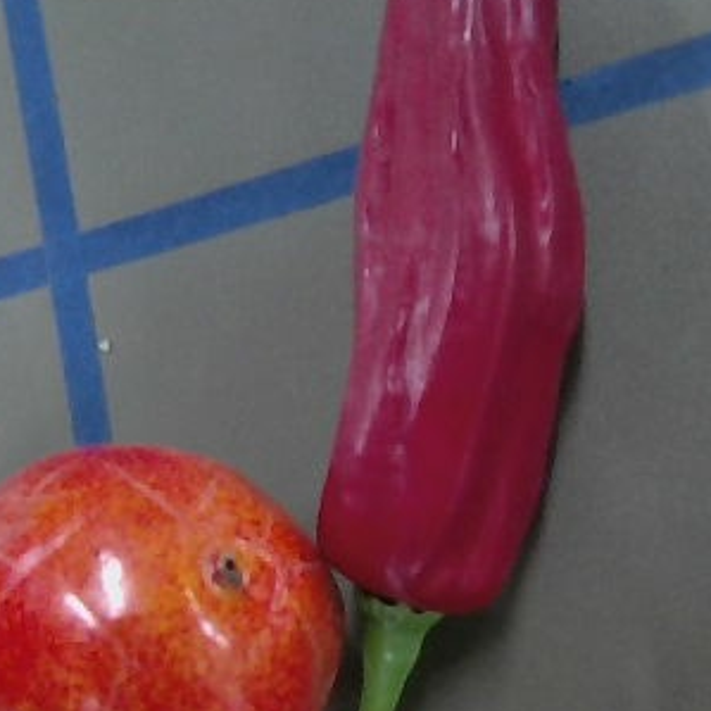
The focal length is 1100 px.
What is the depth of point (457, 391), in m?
0.183
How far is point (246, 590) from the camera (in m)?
0.178
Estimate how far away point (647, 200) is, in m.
0.209
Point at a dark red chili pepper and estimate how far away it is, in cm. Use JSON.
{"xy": [469, 205], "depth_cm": 18.5}
